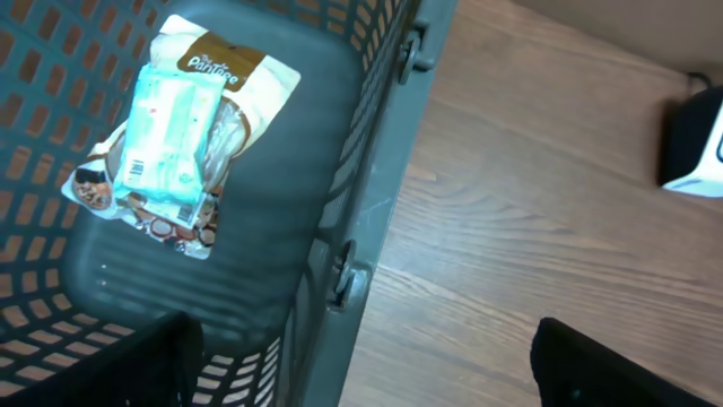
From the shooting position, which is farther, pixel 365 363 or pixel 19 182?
pixel 365 363

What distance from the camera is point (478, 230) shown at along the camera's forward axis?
17.38 inches

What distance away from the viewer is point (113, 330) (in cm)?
36.9

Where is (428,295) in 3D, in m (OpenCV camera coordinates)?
(0.077, 0.107, 0.429)

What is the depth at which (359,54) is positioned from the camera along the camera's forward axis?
1.323 feet

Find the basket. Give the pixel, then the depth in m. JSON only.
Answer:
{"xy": [373, 170], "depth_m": 0.162}

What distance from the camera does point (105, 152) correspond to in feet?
1.190

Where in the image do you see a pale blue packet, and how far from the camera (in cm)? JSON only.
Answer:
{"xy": [170, 135], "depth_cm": 34.3}

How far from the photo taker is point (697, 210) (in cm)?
46.8

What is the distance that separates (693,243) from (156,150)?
63.4 centimetres

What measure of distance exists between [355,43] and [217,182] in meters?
0.210

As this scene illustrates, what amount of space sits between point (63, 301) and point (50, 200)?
0.108m

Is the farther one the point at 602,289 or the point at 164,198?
the point at 602,289

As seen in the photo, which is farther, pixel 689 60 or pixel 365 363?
pixel 689 60

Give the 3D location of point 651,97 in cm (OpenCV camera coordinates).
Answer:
(38.0, -14.0, 47.8)

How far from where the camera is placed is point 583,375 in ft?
0.246

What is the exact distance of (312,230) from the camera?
402mm

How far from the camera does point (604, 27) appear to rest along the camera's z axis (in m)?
0.467

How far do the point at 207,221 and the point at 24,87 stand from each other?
17.7cm
